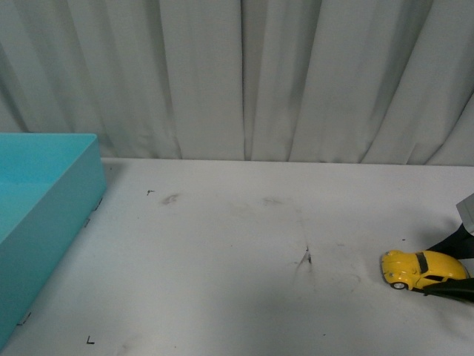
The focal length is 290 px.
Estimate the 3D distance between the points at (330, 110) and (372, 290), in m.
0.29
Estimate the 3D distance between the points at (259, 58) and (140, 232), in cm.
33.3
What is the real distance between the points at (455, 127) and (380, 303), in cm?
36.7
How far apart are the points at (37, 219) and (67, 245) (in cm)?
7.6
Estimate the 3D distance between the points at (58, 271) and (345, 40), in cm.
51.1
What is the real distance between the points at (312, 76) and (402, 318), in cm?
35.1
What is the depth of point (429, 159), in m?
0.58
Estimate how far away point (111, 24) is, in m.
0.43
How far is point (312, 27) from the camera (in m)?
0.42
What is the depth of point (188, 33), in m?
0.42
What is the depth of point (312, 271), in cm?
38.6
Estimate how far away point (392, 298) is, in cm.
35.4
